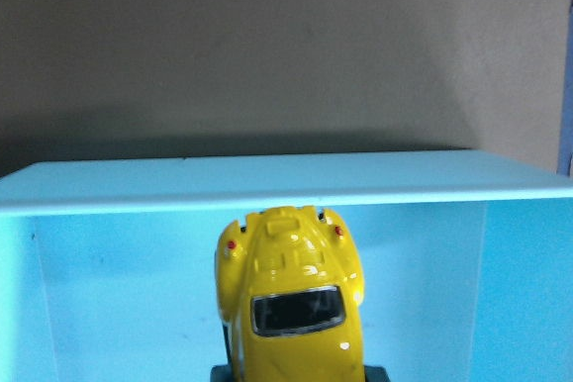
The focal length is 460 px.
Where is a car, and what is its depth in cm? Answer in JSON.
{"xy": [288, 267], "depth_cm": 12.9}
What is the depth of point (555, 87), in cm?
29.6
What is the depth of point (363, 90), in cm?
28.8
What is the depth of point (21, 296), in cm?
28.0
